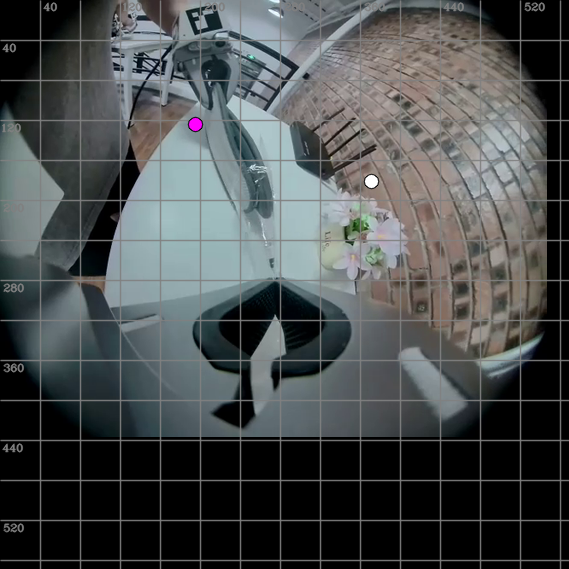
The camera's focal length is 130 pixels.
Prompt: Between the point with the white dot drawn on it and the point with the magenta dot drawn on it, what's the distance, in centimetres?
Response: 59

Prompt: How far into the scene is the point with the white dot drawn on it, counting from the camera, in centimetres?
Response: 41

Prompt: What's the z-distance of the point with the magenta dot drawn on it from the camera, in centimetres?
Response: 24

